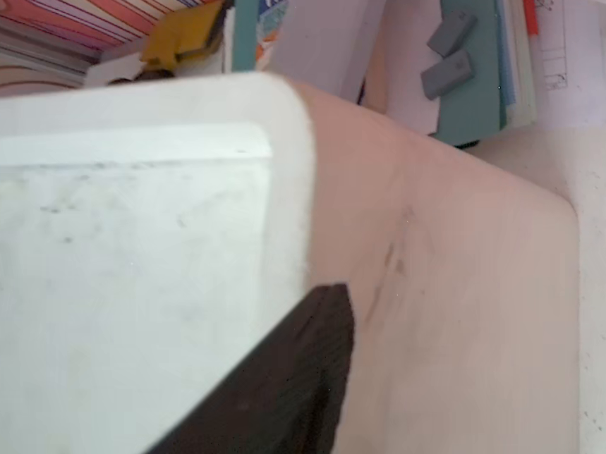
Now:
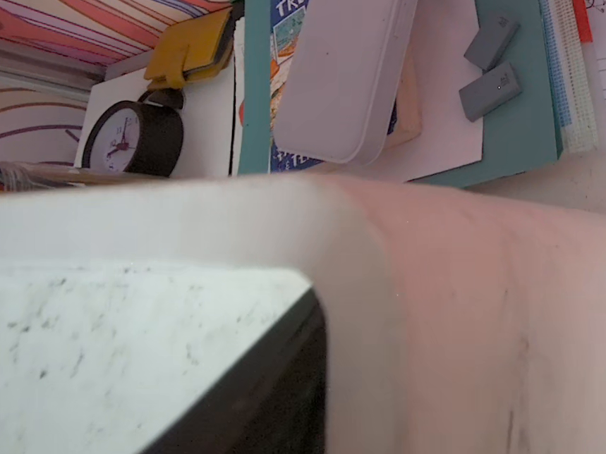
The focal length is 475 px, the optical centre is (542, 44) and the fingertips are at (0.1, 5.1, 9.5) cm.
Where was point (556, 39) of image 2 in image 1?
[507, 30]
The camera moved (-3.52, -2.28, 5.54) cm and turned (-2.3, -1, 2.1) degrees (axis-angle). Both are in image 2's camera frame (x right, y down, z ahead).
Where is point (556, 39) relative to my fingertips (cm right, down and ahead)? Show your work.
Same point in image 1: (507, 30)
Lens distortion: small
With the camera's turn undone = (507, 30) rotated by (2.3, 1, -2.1) degrees = (514, 12)
Shift in x = 514 - 556 = -42 px
Pixels from centre = 514 - 542 = -28 px
Depth = (focal length · move right - pixels from centre · move ahead) / shift = (475 · (-3.52) - (-28) · 5.54) / (-42) = (-1672 - (-155.12)) / (-42) = -1516.88 / (-42) = 36.1 cm
Right of the camera = (x - centre x) · depth / focal length = (556 - 542) · 36.1 / 475 = 1.1 cm
Down from the camera = (y - centre y) · depth / focal length = (39 - 44) · 36.1 / 475 = -0.4 cm
Offset = (right, down, depth) - fingertips = (1.1, -0.4, 36.1) - (0.1, 5.1, 9.5) = (1.0, -5.5, 26.6) cm
Would closing now pinch that exact spot? no
